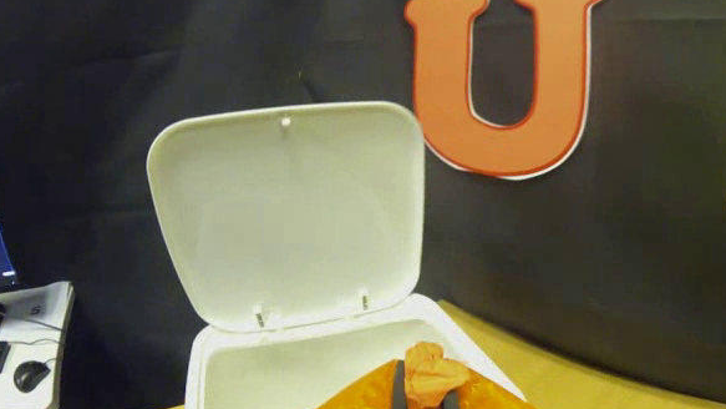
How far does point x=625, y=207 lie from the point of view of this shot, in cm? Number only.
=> 37.1
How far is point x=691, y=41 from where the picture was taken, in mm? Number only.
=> 263
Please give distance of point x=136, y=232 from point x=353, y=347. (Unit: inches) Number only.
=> 26.5
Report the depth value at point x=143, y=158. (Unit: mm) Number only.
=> 749
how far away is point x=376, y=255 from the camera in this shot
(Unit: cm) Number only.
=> 32.6
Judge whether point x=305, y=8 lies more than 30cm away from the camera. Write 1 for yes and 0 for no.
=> 1
